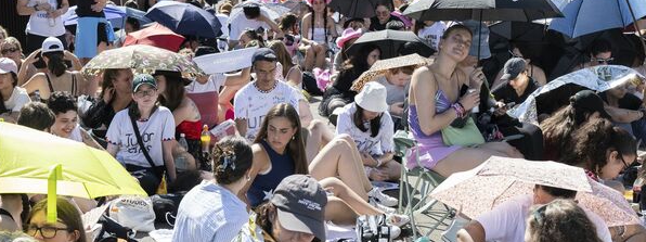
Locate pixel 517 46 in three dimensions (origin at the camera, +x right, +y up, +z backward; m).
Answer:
(2.36, 0.91, -11.31)

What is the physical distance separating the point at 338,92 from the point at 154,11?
2.88m

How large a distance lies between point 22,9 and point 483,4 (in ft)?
18.3

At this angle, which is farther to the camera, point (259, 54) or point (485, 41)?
point (485, 41)

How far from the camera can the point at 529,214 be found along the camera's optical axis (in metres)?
3.85

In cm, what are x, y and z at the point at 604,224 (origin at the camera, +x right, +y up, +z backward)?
(129, -47, -429)

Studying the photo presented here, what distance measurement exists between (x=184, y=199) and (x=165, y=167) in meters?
2.82

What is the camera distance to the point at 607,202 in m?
4.76

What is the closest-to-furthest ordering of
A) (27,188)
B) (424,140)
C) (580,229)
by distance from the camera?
(580,229), (27,188), (424,140)

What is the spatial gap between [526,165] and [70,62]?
6.94m

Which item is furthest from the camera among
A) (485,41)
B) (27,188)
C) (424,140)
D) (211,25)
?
(211,25)

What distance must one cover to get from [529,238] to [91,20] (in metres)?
8.26

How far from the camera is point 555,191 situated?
4.46m

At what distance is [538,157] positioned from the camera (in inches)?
269

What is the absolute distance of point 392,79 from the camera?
9612 millimetres

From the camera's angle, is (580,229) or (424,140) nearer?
(580,229)

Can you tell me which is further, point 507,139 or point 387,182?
point 387,182

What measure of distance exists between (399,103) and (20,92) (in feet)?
12.2

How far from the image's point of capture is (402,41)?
11086mm

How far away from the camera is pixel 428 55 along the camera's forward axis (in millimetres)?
11113

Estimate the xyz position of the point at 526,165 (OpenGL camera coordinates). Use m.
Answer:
(1.00, -0.22, -4.60)

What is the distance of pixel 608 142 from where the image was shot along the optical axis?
6327 millimetres

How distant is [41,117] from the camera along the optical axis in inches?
247
